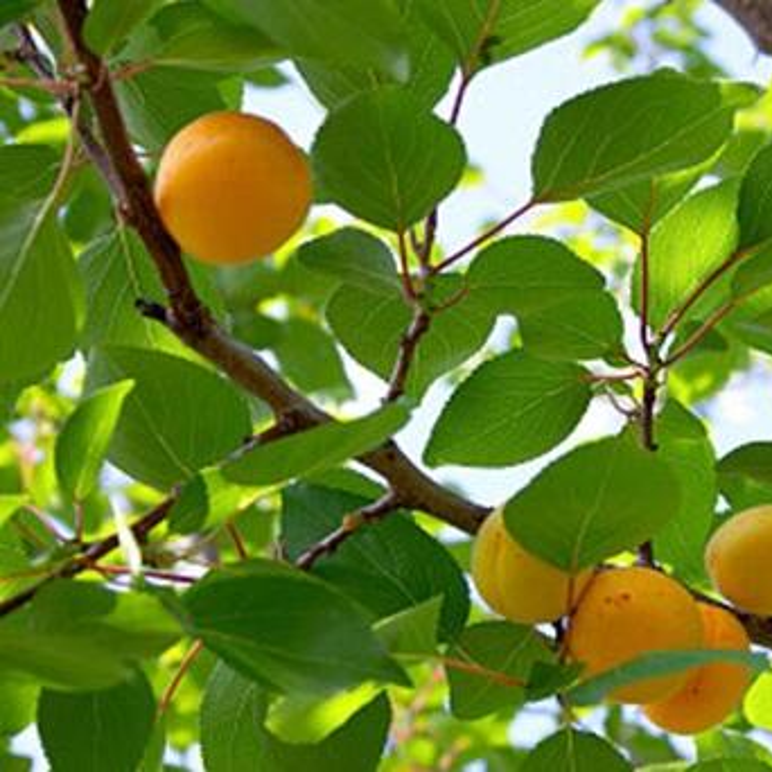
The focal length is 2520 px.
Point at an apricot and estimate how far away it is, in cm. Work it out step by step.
Pixel: (231, 188)
Endpoints: (154, 197), (310, 179)
Size in the image = sqrt((310 - 154)^2 + (197 - 179)^2) = 157 px
Actual size ≈ 4.1 cm
Distance = focal length * actual size / size in the image = 2520 * 4.1 / 157 = 65.8 cm
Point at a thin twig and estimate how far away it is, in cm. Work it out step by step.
Pixel: (348, 529)
Endpoints: (296, 565), (393, 497)
Size in the image = sqrt((393 - 296)^2 + (565 - 497)^2) = 118 px
Actual size ≈ 3.4 cm
Distance = focal length * actual size / size in the image = 2520 * 3.4 / 118 = 72.6 cm
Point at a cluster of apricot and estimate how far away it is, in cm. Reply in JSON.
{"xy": [748, 572], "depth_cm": 72.4}
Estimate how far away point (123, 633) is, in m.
0.614
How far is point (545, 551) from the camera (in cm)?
68.4
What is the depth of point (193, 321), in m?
0.680
